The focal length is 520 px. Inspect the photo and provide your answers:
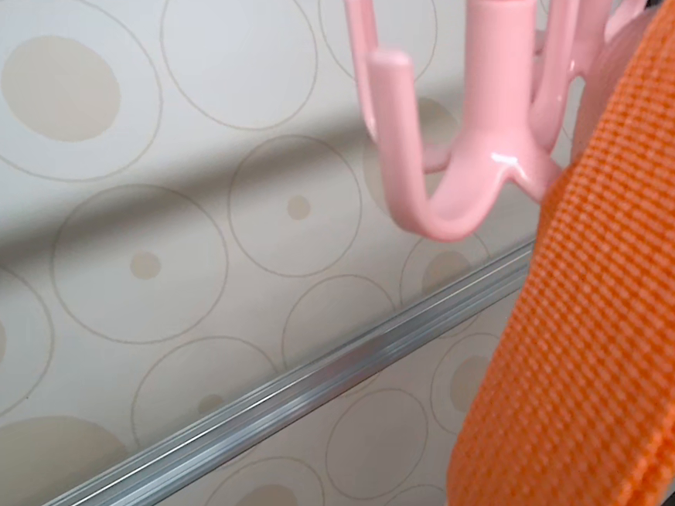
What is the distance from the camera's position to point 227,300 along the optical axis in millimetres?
423

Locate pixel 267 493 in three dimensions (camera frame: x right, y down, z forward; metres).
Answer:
(-0.052, 0.190, 0.461)

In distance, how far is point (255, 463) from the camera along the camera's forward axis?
0.453 metres

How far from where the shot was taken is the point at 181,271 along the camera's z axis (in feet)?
1.342

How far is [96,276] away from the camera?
1.289 ft

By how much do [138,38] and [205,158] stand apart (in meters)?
0.078

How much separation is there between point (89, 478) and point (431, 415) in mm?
276

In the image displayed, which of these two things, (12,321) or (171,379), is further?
(171,379)

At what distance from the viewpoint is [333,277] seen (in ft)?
1.468

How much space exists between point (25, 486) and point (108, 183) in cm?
19.4

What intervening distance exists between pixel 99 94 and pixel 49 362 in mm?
165

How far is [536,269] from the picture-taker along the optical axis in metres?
0.080

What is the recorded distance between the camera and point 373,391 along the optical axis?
1.575 feet

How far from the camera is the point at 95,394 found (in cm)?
40.5

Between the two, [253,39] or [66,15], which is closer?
[66,15]

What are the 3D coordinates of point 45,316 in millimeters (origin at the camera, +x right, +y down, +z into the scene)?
(-177, 39, 387)

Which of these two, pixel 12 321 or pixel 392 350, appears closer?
pixel 12 321

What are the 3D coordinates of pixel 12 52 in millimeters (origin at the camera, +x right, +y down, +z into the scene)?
(-179, -109, 362)

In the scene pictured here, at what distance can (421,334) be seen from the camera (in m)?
0.451

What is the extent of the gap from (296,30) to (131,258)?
19.1cm

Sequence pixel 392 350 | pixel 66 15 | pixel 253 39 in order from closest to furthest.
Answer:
pixel 66 15 < pixel 253 39 < pixel 392 350

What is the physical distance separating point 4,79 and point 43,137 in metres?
0.034

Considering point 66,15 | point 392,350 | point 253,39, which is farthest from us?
point 392,350
